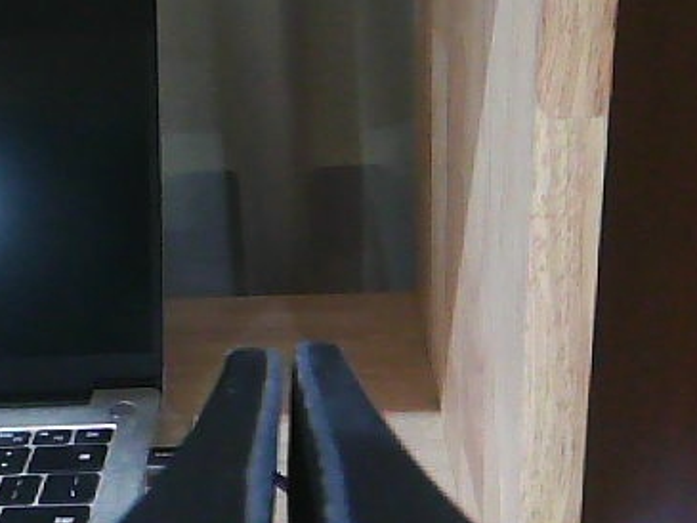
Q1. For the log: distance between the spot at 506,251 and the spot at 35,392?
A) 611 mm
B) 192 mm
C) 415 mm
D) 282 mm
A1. D

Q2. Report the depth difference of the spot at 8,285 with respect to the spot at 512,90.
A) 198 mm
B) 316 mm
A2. A

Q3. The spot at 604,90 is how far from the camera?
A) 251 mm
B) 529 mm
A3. A

